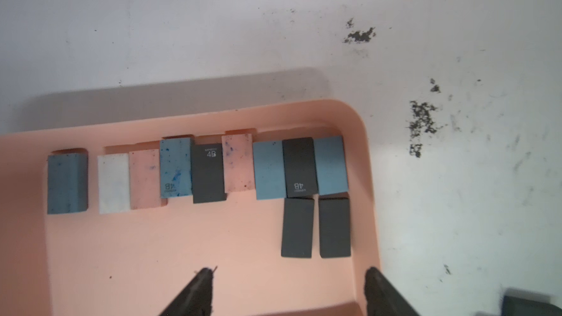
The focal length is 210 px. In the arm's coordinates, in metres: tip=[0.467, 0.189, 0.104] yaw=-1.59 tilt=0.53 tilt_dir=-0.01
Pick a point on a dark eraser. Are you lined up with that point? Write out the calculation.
Dark eraser: pixel (298, 216)
Where the gripper would land: (291, 231)
Offset right in the picture ≈ 0.006 m
Offset up in the picture ≈ 0.012 m
Picture right, in the arm's axes = (cos(yaw), sin(yaw)) = (cos(-1.59), sin(-1.59)) = (-0.019, -1.000)
Picture up, in the arm's axes = (-sin(yaw), cos(yaw)) = (1.000, -0.019)
Move = offset right × picture right + offset up × picture up = 0.006 × (-0.019, -1.000) + 0.012 × (1.000, -0.019) = (0.012, -0.006) m
Goal = tip + move = (0.467, 0.189) + (0.012, -0.006) = (0.479, 0.183) m
Distance to move = √(0.012² + (-0.006)²) = 0.013 m
Lined up (within 0.02 m)? 0.013 < 0.02, so yes
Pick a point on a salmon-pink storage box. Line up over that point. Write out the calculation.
Salmon-pink storage box: pixel (89, 272)
Where the gripper would land: (291, 231)
Offset right in the picture ≈ -0.166 m
Offset up in the picture ≈ -0.033 m
Picture right, in the arm's axes = (cos(yaw), sin(yaw)) = (cos(-1.59), sin(-1.59)) = (-0.019, -1.000)
Picture up, in the arm's axes = (-sin(yaw), cos(yaw)) = (1.000, -0.019)
Move = offset right × picture right + offset up × picture up = -0.166 × (-0.019, -1.000) + (-0.033) × (1.000, -0.019) = (-0.030, 0.167) m
Goal = tip + move = (0.467, 0.189) + (-0.030, 0.167) = (0.437, 0.356) m
Distance to move = √((-0.030)² + 0.167²) = 0.170 m
Lined up to begin with (within 0.02 m)? 0.170 ≥ 0.02, so no
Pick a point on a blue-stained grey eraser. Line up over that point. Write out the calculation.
Blue-stained grey eraser: pixel (68, 166)
Where the gripper would land: (291, 231)
Offset right in the picture ≈ -0.177 m
Offset up in the picture ≈ 0.048 m
Picture right, in the arm's axes = (cos(yaw), sin(yaw)) = (cos(-1.59), sin(-1.59)) = (-0.019, -1.000)
Picture up, in the arm's axes = (-sin(yaw), cos(yaw)) = (1.000, -0.019)
Move = offset right × picture right + offset up × picture up = -0.177 × (-0.019, -1.000) + 0.048 × (1.000, -0.019) = (0.051, 0.176) m
Goal = tip + move = (0.467, 0.189) + (0.051, 0.176) = (0.518, 0.365) m
Distance to move = √(0.051² + 0.176²) = 0.183 m
Lined up to begin with (within 0.02 m)? 0.183 ≥ 0.02, so no
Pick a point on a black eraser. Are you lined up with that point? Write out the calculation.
Black eraser: pixel (298, 148)
Where the gripper would land: (291, 231)
Offset right in the picture ≈ 0.005 m
Offset up in the picture ≈ 0.063 m
Picture right, in the arm's axes = (cos(yaw), sin(yaw)) = (cos(-1.59), sin(-1.59)) = (-0.019, -1.000)
Picture up, in the arm's axes = (-sin(yaw), cos(yaw)) = (1.000, -0.019)
Move = offset right × picture right + offset up × picture up = 0.005 × (-0.019, -1.000) + 0.063 × (1.000, -0.019) = (0.063, -0.006) m
Goal = tip + move = (0.467, 0.189) + (0.063, -0.006) = (0.530, 0.183) m
Distance to move = √(0.063² + (-0.006)²) = 0.063 m
Lined up (within 0.02 m)? 0.063 ≥ 0.02, so no
